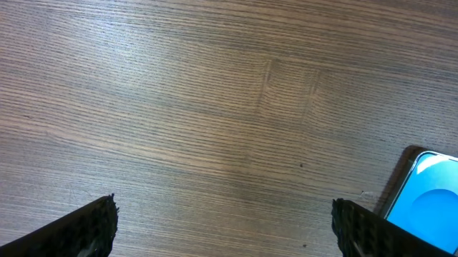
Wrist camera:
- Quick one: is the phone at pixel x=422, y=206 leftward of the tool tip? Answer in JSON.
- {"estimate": false}
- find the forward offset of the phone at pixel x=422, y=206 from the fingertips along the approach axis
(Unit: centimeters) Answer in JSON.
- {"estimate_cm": 7.2}
